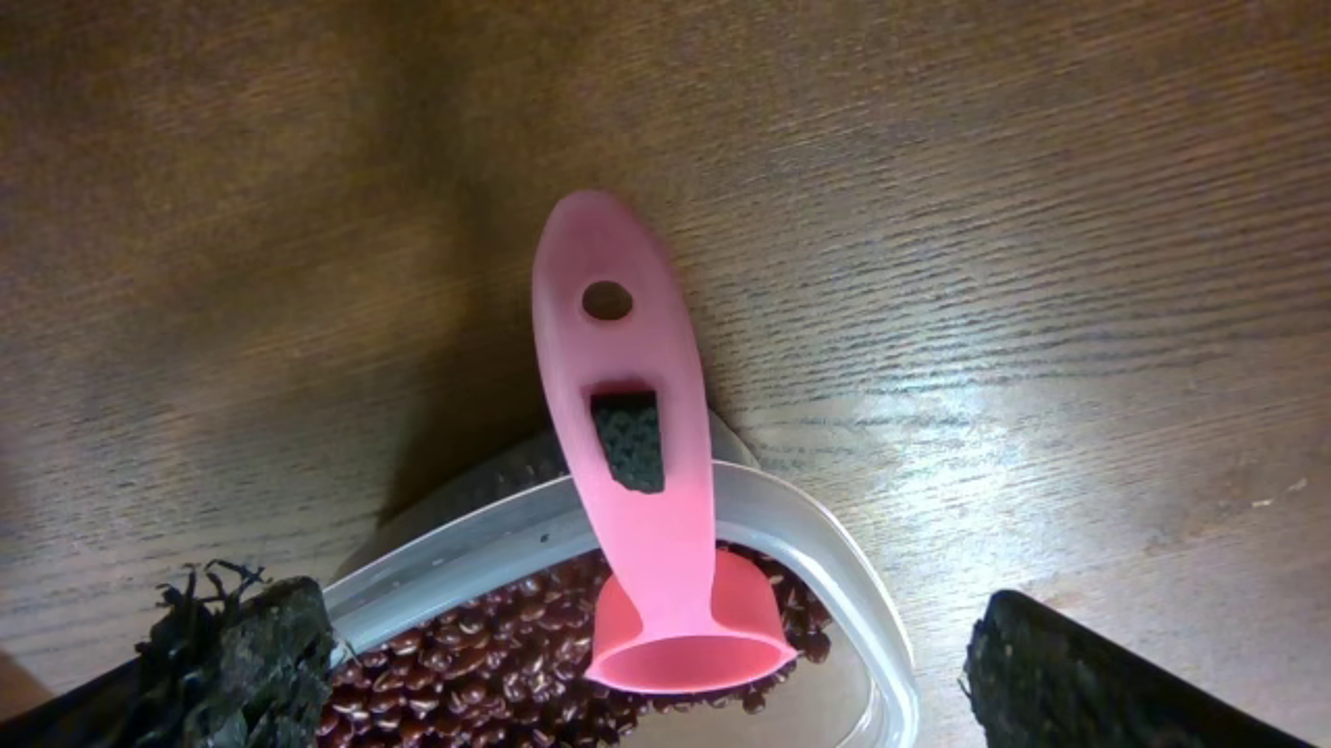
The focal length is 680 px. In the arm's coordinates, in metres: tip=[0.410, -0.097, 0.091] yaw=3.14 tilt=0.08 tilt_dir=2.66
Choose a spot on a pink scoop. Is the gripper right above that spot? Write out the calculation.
Pink scoop: pixel (714, 613)
Spot straight below the gripper: (652, 542)
Gap right in the picture ~ 0.013 m
Gap up in the picture ~ -0.030 m
Picture right, in the arm's axes = (cos(yaw), sin(yaw)) = (cos(3.14), sin(3.14)) = (-1.000, 0.002)
Picture up, in the arm's axes = (-sin(yaw), cos(yaw)) = (-0.002, -1.000)
Move = gap right * picture right + gap up * picture up = 0.013 * (-1.000, 0.002) + (-0.030) * (-0.002, -1.000) = (-0.013, 0.030) m
Target = tip + move = (0.410, -0.097) + (-0.013, 0.030) = (0.397, -0.067) m
Length of the move = sqrt((-0.013)**2 + 0.030**2) = 0.033 m
Lined up (within 0.02 m)? 0.033 >= 0.02, so no
